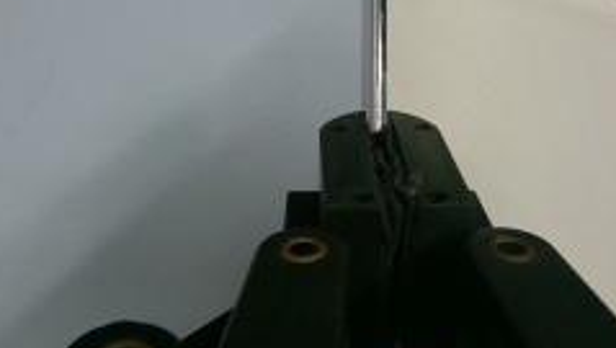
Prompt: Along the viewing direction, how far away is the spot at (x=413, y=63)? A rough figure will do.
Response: That's 0.18 m.

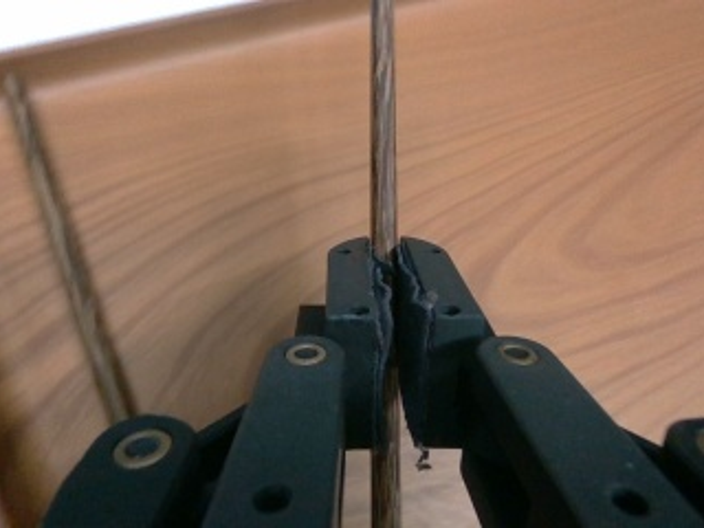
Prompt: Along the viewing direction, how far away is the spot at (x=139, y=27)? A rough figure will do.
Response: That's 0.15 m.

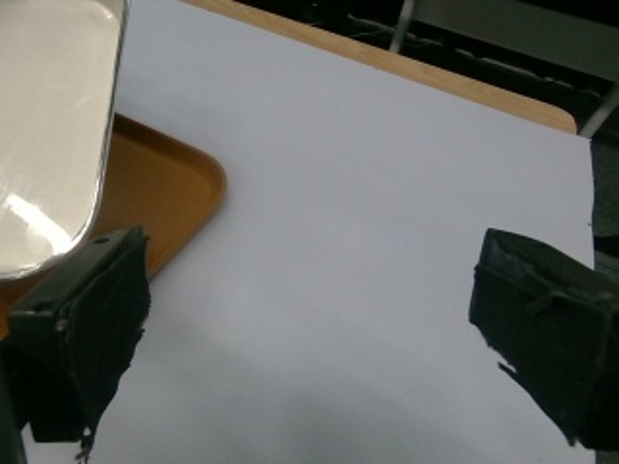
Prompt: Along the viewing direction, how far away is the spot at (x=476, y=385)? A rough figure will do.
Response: That's 0.21 m.

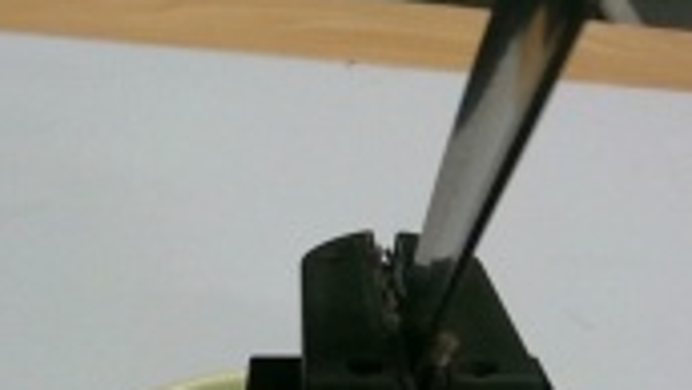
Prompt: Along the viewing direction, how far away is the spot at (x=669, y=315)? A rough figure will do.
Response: That's 0.31 m.

